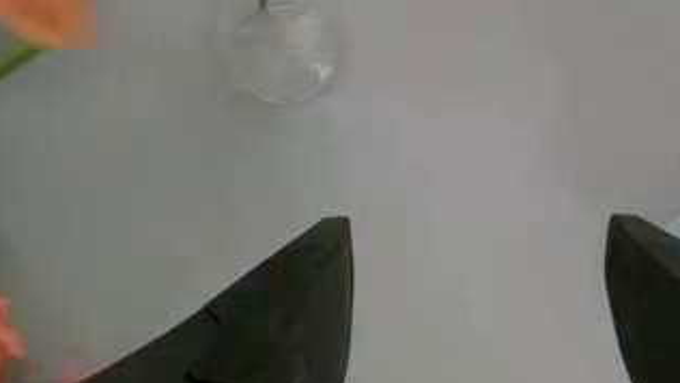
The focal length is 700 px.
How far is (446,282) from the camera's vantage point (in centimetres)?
30.6

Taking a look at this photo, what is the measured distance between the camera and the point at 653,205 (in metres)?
0.310

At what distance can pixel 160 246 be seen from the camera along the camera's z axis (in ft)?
1.030

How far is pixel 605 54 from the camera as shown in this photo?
1.072 feet

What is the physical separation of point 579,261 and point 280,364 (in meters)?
0.263

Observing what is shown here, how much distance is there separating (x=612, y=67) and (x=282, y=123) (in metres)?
0.161

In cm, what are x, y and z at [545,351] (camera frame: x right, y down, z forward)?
(8.9, 6.9, 29.8)

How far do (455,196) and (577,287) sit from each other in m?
0.067

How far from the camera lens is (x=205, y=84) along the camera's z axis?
0.330 meters

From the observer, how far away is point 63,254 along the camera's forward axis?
31.4 cm

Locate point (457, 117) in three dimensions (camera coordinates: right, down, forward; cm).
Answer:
(5.6, -3.5, 32.2)

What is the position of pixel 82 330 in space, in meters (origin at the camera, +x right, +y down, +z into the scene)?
(-0.106, 0.057, 0.307)

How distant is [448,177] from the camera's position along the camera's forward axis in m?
0.316

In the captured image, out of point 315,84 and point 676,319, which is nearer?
point 676,319

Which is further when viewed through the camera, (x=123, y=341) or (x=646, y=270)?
(x=123, y=341)

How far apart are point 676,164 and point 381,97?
14.3cm

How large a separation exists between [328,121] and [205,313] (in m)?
0.252

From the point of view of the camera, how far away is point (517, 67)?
12.86 inches

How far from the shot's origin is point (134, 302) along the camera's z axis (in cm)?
30.9

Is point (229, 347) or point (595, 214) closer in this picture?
point (229, 347)

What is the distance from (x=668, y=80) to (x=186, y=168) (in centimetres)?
23.3
